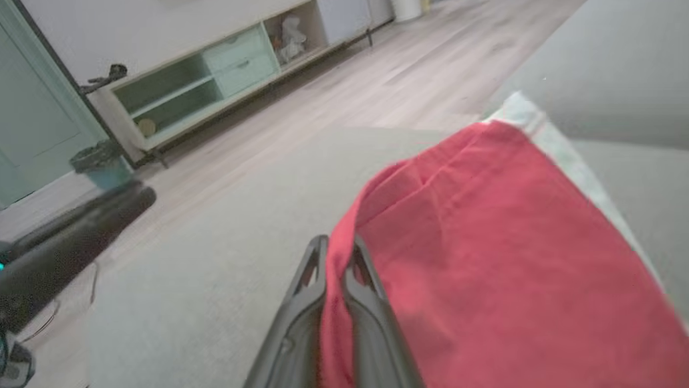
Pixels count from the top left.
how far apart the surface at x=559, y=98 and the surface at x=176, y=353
About 56.3 centimetres

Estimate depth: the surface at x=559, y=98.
About 47.9 centimetres

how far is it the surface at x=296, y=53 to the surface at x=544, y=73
About 226.6 centimetres

